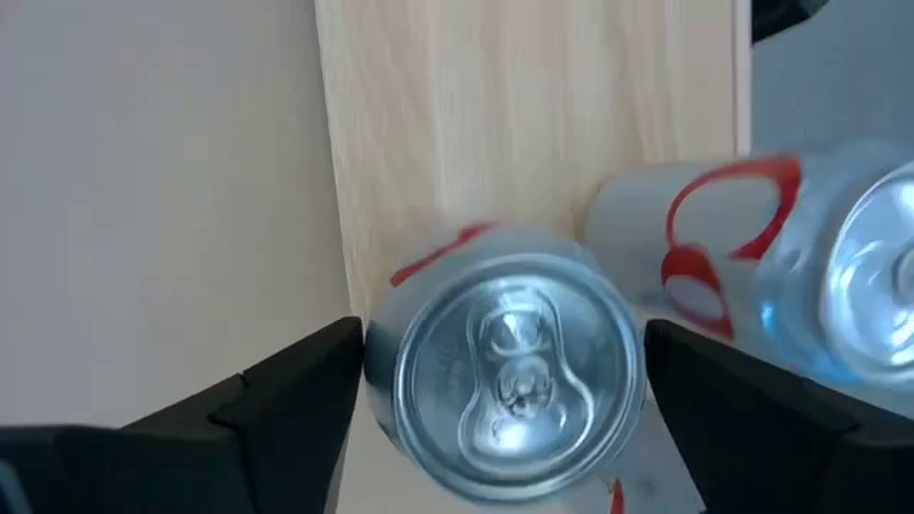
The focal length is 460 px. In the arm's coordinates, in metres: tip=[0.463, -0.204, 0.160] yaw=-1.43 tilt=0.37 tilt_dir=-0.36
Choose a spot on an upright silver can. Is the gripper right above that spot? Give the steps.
Upright silver can: at (503, 359)
Spot straight below the gripper: (507, 337)
Error right in the picture ~ -0.006 m
Error up in the picture ~ 0.000 m
Picture right, in the arm's axes = (cos(yaw), sin(yaw)) = (cos(-1.43), sin(-1.43)) = (0.140, -0.990)
Picture up, in the arm's axes = (-sin(yaw), cos(yaw)) = (0.990, 0.140)
Move = error right * picture right + error up * picture up = -0.006 * (0.140, -0.990) + 0.000 * (0.990, 0.140) = (-0.001, 0.006) m
Goal = tip + move = (0.463, -0.204) + (-0.001, 0.006) = (0.462, -0.198) m
Length of the move = sqrt((-0.001)**2 + 0.006**2) = 0.006 m
Lined up (within 0.02 m)? 0.006 < 0.02, so yes
